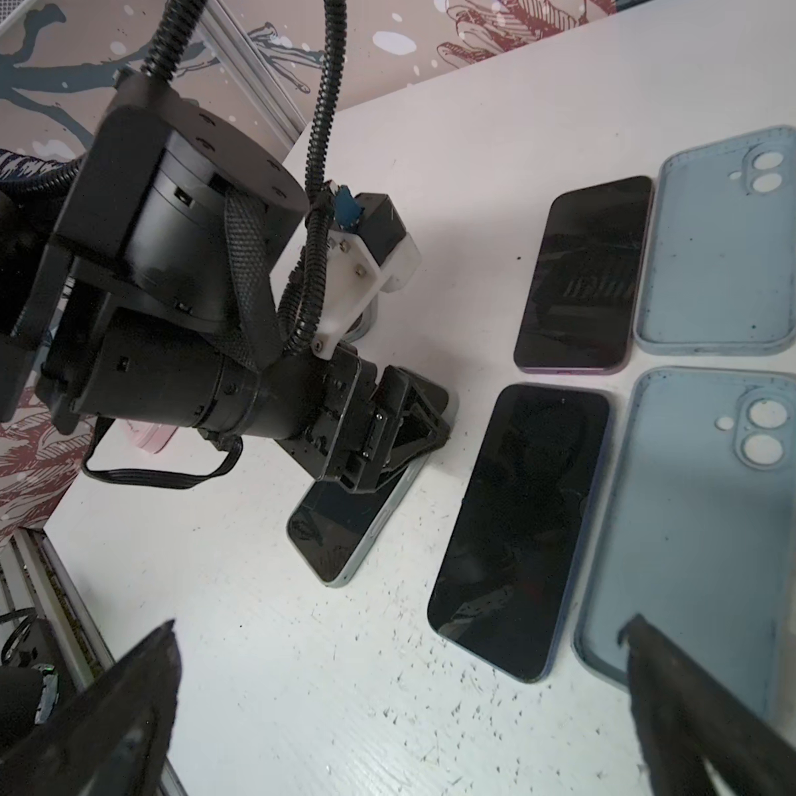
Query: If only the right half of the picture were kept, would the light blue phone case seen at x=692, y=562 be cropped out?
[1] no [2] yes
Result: [1] no
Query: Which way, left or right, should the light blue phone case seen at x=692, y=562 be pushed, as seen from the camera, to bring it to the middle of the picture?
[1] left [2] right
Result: [1] left
